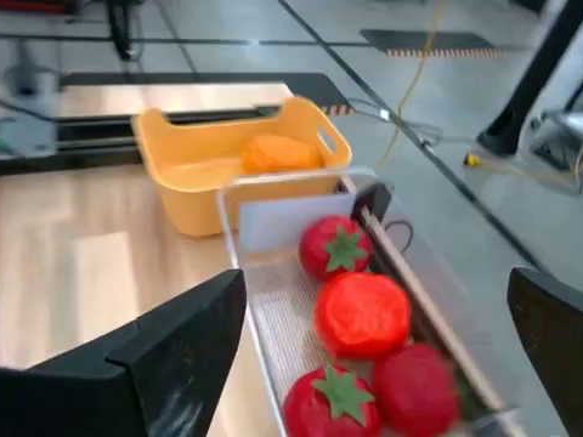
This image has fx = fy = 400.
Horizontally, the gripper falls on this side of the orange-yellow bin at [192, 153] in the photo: right
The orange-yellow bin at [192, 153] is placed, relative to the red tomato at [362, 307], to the left in this shot.
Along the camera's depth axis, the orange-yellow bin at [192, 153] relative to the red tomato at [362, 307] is farther.
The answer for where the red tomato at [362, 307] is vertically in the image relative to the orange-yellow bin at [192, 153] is down.
